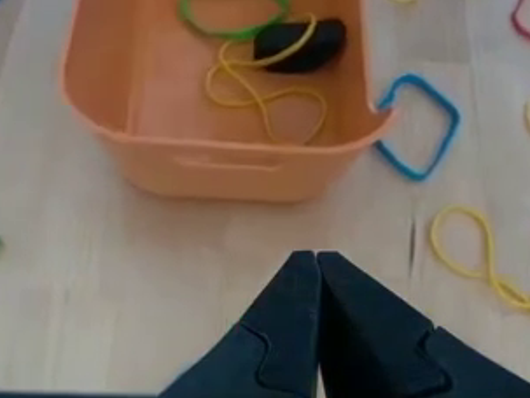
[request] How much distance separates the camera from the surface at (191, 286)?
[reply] approximately 27.9 cm
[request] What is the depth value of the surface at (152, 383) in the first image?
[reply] approximately 25.9 cm
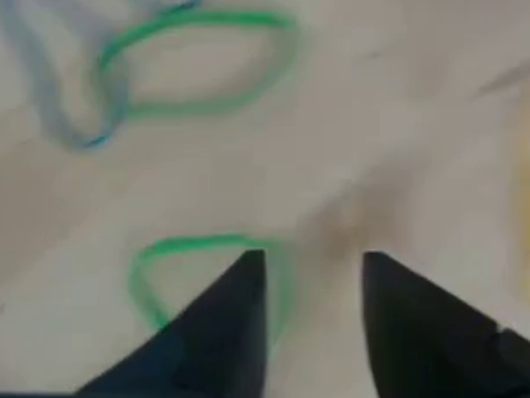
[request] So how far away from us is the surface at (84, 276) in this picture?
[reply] approximately 21.6 cm
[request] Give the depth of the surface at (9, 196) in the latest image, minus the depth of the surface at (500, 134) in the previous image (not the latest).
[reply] -12.4 cm
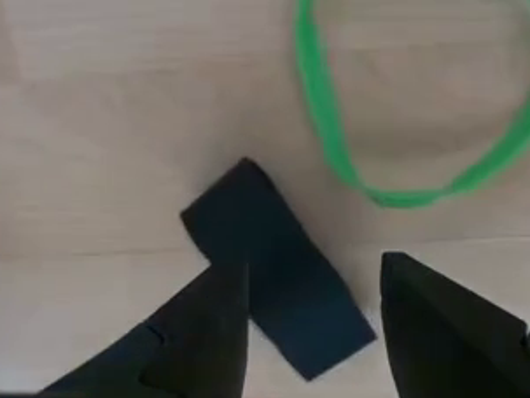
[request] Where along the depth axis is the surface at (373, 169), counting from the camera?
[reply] approximately 13.2 cm
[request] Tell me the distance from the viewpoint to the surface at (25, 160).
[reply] approximately 13.8 cm
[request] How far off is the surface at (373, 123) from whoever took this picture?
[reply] approximately 12.8 cm
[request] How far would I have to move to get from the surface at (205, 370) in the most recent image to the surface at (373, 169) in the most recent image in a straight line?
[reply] approximately 7.8 cm
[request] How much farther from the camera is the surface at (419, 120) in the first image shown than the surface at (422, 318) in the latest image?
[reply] 24.7 cm
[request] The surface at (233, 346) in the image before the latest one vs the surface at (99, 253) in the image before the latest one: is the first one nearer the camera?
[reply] yes
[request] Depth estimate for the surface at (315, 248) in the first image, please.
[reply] approximately 29.3 cm
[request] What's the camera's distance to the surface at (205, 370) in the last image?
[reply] approximately 6.6 cm
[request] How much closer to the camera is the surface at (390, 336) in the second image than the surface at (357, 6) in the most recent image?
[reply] 2.9 cm
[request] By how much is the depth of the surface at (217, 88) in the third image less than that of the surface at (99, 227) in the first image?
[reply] 16.0 cm
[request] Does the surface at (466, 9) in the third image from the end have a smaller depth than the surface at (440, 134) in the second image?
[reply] no
